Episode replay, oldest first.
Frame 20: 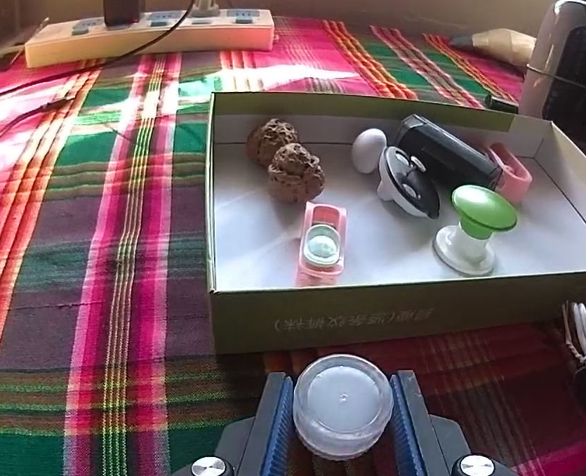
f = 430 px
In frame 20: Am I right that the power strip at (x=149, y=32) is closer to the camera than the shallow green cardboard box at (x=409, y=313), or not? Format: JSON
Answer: {"answer": false}
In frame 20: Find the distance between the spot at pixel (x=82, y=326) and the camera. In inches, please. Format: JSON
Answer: {"answer_in": 6.2}
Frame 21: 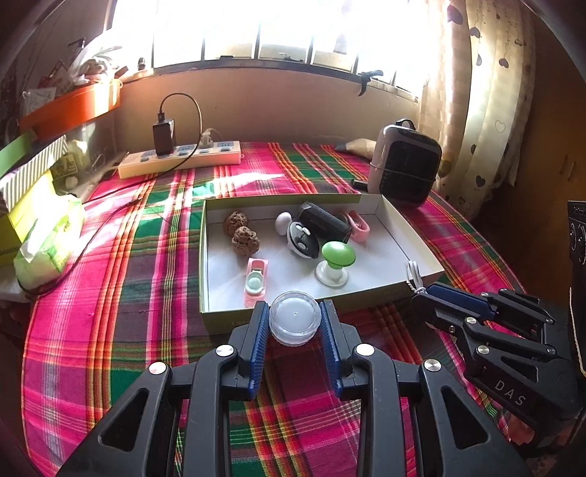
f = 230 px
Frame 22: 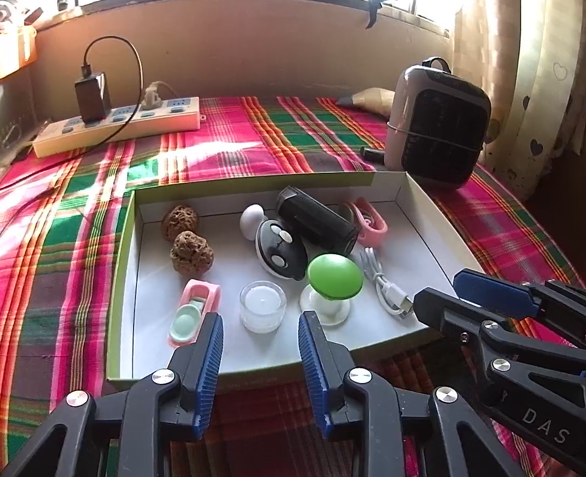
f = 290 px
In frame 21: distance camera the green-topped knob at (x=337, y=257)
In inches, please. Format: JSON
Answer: {"answer_in": 7.9}
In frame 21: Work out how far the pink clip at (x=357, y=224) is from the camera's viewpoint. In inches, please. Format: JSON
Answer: {"answer_in": 10.6}
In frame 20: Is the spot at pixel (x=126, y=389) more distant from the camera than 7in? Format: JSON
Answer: {"answer": false}
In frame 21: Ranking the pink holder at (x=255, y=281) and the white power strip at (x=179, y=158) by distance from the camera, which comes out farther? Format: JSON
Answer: {"answer": "white power strip"}
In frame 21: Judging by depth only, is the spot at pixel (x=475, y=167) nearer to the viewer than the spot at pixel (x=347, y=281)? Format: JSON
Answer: {"answer": false}
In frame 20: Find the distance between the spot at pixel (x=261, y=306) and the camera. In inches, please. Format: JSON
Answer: {"answer_in": 5.3}
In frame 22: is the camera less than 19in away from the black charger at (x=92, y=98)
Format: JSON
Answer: {"answer": true}
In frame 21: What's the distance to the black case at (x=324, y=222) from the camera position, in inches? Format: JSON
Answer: {"answer_in": 9.8}
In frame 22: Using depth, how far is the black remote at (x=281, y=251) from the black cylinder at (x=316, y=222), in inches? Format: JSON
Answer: {"answer_in": 1.4}
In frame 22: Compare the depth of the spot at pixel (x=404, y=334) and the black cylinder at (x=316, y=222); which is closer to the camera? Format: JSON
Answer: {"answer": "spot at pixel (x=404, y=334)"}
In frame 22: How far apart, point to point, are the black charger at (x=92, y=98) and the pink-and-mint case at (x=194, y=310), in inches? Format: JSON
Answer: {"answer_in": 13.4}
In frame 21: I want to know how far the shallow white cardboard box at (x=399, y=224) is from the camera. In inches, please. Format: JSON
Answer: {"answer_in": 10.7}
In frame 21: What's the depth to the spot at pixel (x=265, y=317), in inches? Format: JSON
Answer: {"answer_in": 4.2}
